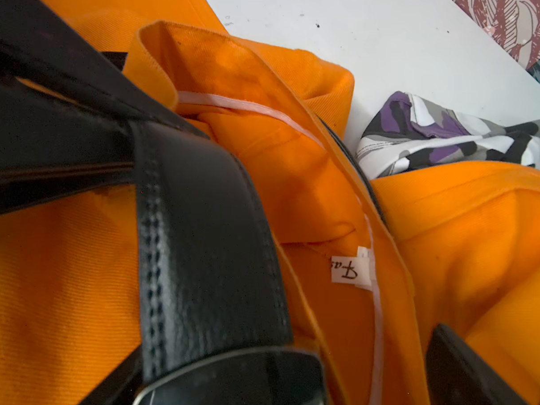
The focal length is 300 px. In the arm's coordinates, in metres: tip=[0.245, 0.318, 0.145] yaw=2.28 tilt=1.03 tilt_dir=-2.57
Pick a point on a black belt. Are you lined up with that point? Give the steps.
Black belt: pixel (202, 238)
Going straight down, the gripper lands at: (261, 353)
Error right in the image ≈ -0.033 m
Error up in the image ≈ 0.017 m
Image right, in the arm's axes = (cos(yaw), sin(yaw)) = (cos(2.28), sin(2.28)) = (-0.651, 0.759)
Image up, in the arm's axes = (-sin(yaw), cos(yaw)) = (-0.759, -0.651)
Move = error right × image right + error up × image up = -0.033 × (-0.651, 0.759) + 0.017 × (-0.759, -0.651) = (0.009, -0.036) m
Target = tip + move = (0.245, 0.318) + (0.009, -0.036) = (0.254, 0.282) m
Distance to move = √(0.009² + (-0.036)²) = 0.037 m
Lined up (within 0.02 m)? 0.037 ≥ 0.02, so no
